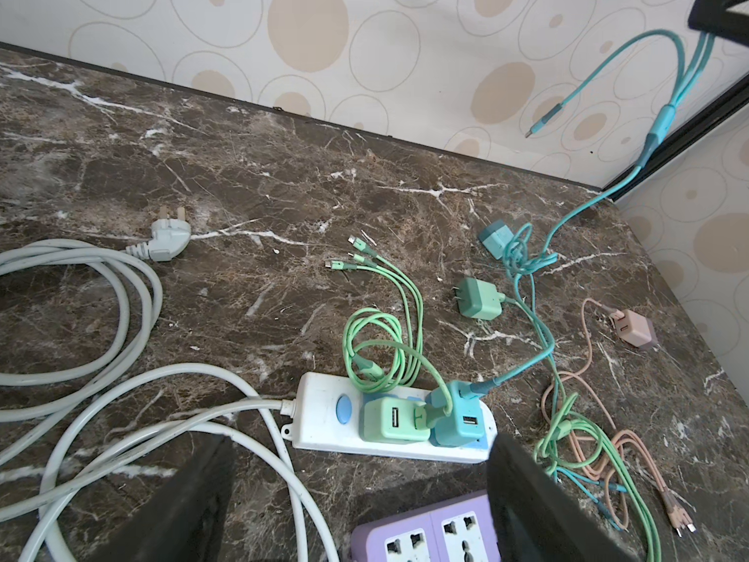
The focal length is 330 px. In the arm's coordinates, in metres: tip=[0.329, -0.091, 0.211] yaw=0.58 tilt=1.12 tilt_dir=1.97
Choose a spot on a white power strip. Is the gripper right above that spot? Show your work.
White power strip: pixel (315, 432)
Where the gripper would land: (260, 498)
Error right in the picture ≈ 0.032 m
Error up in the picture ≈ 0.038 m
Picture right, in the arm's axes = (cos(yaw), sin(yaw)) = (cos(0.58), sin(0.58)) = (0.836, 0.548)
Picture up, in the arm's axes = (-sin(yaw), cos(yaw)) = (-0.548, 0.836)
Move = error right × picture right + error up × picture up = 0.032 × (0.836, 0.548) + 0.038 × (-0.548, 0.836) = (0.006, 0.049) m
New position = tip + move = (0.329, -0.091) + (0.006, 0.049) = (0.335, -0.042) m
Distance to move = √(0.006² + 0.049²) = 0.049 m
Lined up (within 0.02 m)? 0.049 ≥ 0.02, so no
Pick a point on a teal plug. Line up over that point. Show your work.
Teal plug: pixel (480, 300)
Where the gripper would land: (260, 498)
Error right in the picture ≈ 0.224 m
Error up in the picture ≈ 0.183 m
Picture right, in the arm's axes = (cos(yaw), sin(yaw)) = (cos(0.58), sin(0.58)) = (0.836, 0.548)
Picture up, in the arm's axes = (-sin(yaw), cos(yaw)) = (-0.548, 0.836)
Move = error right × picture right + error up × picture up = 0.224 × (0.836, 0.548) + 0.183 × (-0.548, 0.836) = (0.087, 0.276) m
New position = tip + move = (0.329, -0.091) + (0.087, 0.276) = (0.416, 0.185) m
Distance to move = √(0.087² + 0.276²) = 0.289 m
Lined up before the move (within 0.02 m)? 0.289 ≥ 0.02, so no
